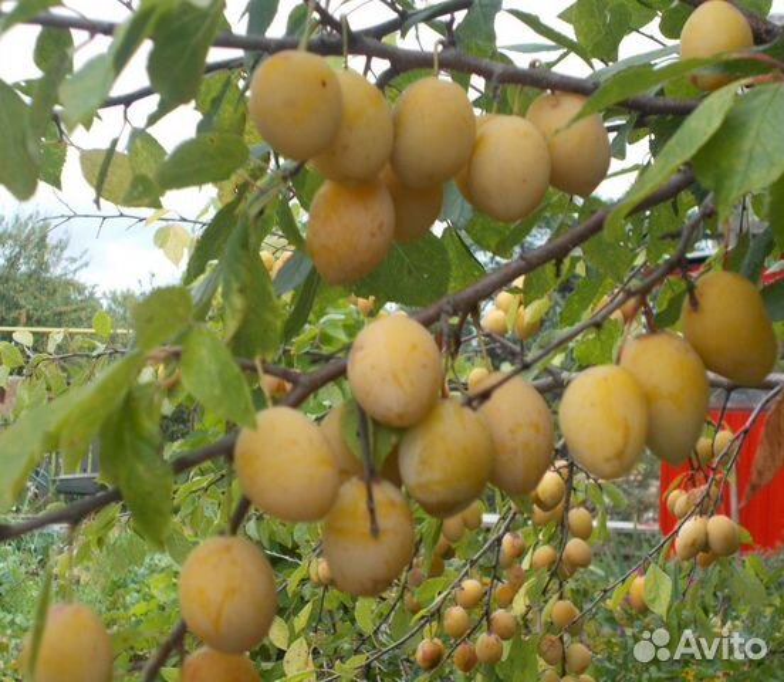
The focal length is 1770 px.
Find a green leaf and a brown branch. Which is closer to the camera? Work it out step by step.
Green leaf: at (139, 462), depth: about 53.2 cm
Brown branch: at (402, 58), depth: about 64.0 cm
Comparison: 53.2 < 64.0
Closer to the camera: green leaf
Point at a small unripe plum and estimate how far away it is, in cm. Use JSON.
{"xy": [669, 392], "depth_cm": 56.2}
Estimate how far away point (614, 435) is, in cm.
55.3
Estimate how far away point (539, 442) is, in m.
0.566
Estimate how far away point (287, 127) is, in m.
0.547
